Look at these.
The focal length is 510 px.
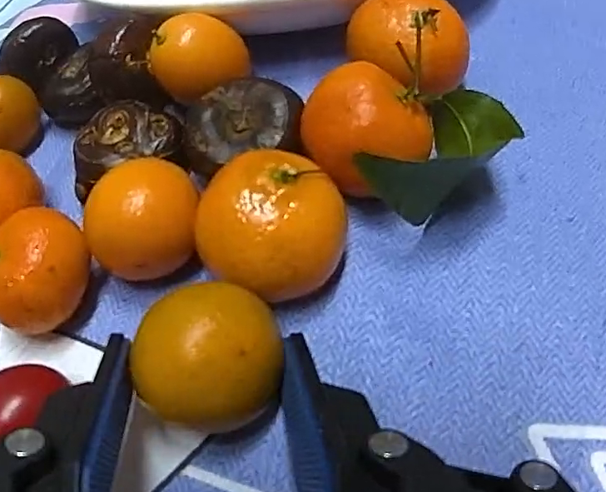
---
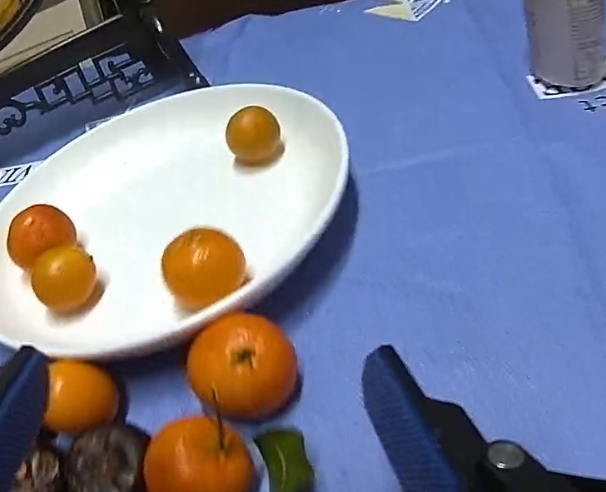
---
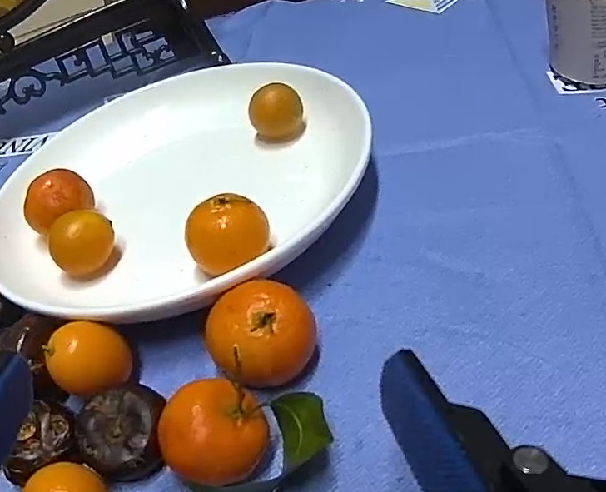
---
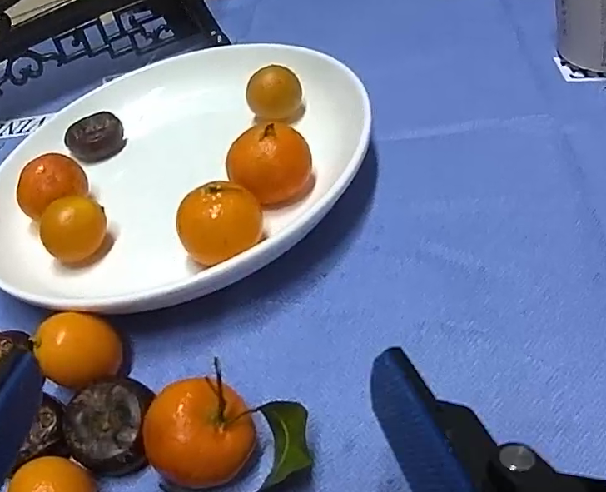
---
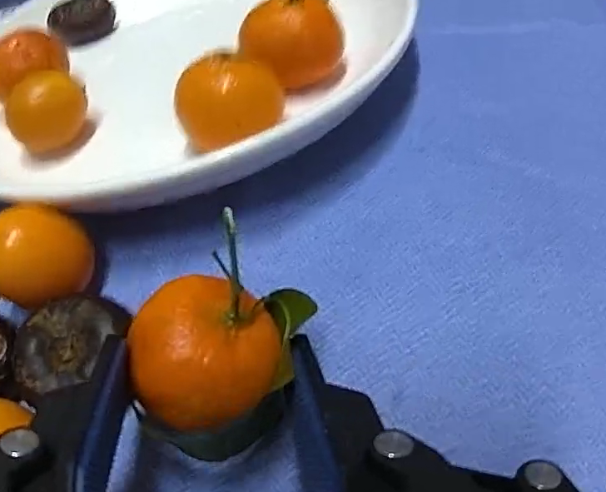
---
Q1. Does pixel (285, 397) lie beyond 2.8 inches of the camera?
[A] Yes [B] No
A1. A

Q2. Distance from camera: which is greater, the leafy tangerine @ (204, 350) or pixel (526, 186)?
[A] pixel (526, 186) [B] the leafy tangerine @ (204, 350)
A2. A

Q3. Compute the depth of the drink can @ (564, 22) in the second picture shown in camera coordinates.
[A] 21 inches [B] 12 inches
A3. B

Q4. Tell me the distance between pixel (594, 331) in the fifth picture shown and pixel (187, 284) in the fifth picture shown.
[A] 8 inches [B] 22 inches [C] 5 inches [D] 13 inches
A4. C

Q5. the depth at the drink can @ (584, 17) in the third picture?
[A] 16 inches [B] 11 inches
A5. B

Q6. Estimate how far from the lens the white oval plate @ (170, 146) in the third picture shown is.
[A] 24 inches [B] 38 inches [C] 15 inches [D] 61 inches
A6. C

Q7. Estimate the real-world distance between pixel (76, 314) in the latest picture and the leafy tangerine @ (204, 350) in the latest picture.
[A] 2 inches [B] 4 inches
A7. A

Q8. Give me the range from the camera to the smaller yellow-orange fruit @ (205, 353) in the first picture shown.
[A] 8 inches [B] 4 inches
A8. B

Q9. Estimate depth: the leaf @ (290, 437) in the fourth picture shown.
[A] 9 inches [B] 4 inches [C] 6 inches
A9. C

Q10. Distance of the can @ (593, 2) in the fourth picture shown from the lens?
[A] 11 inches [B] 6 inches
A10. A

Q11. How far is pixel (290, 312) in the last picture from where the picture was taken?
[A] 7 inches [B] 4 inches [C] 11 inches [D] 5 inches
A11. D

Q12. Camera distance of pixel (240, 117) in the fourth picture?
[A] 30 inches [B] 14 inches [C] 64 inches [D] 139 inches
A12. B

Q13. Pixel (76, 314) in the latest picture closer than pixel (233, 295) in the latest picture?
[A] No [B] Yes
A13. A

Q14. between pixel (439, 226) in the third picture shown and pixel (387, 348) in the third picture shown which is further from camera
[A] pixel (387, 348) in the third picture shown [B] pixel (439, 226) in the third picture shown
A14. B

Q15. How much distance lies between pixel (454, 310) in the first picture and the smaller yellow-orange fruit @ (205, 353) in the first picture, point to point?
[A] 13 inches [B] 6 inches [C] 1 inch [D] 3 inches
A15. D

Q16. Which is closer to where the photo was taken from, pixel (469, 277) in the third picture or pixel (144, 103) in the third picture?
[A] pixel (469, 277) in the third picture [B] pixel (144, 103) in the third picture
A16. A

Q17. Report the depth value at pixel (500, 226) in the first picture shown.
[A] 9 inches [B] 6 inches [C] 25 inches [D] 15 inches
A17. B

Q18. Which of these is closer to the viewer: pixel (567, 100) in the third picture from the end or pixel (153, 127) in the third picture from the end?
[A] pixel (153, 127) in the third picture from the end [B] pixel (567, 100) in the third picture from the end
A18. B

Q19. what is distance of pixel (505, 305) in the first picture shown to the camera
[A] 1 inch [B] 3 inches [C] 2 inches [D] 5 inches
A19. D

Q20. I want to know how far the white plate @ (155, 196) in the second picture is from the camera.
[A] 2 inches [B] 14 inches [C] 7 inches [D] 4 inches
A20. B

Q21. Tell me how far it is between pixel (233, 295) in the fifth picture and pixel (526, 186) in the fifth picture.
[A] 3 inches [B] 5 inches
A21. B

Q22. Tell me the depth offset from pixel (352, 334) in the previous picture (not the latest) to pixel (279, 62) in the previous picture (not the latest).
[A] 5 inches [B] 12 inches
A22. A

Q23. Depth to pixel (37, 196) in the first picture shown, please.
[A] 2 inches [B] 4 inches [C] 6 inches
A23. C

